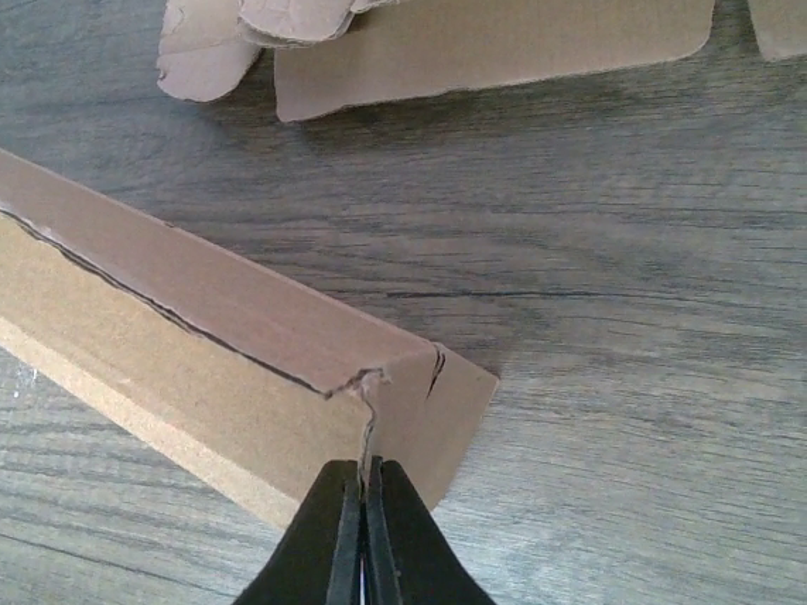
- required lateral move for the box at pixel [256, 379]: left
- tool tip to the box at pixel [256, 379] along axis: 3 centimetres
